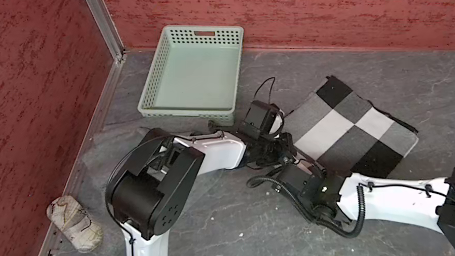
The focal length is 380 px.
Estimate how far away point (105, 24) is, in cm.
116.2
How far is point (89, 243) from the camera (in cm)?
82.0
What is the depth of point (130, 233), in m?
0.55
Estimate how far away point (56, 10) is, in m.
0.94
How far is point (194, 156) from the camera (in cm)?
53.0
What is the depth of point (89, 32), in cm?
111.3
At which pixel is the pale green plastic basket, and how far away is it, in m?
(193, 71), 1.196 m
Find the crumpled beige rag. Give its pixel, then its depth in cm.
(77, 225), 83.8 cm
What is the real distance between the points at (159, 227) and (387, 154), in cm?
66.9
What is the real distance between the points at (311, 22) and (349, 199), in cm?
69.5
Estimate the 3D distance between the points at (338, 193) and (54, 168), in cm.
73.3
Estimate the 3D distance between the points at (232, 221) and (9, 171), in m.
0.48
